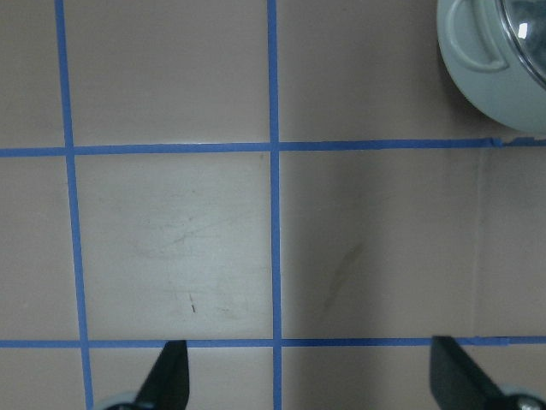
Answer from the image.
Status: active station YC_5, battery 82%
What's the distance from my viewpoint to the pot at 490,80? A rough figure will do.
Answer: Its depth is about 348 mm.
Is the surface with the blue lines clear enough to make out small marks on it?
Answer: Yes, the surface is clear enough to see small dark marks and smudges.
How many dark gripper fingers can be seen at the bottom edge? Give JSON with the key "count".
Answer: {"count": 2}
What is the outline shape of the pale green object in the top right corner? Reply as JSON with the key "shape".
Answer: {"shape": "round"}
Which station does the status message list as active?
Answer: The active station is YC_5.
